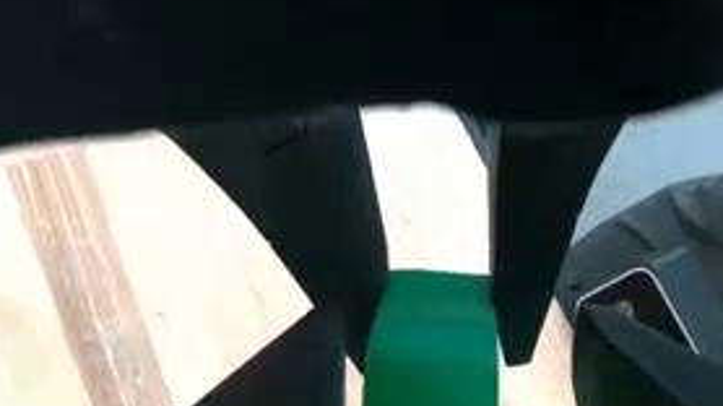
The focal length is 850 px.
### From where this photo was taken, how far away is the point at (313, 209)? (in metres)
about 0.112 m

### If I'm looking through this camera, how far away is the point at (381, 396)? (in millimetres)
about 114 mm

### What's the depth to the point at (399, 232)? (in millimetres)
about 322 mm

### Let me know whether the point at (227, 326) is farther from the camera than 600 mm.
no

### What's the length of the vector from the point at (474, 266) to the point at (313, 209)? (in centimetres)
about 22.6 cm

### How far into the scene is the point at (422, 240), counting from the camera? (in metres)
about 0.325 m

